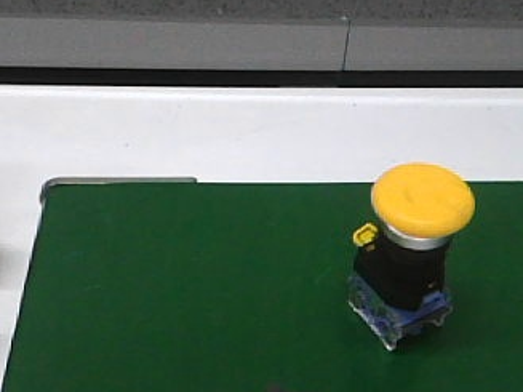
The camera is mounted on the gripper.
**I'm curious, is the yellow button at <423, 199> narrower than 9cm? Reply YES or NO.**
YES

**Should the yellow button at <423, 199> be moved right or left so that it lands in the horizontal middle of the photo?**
Left

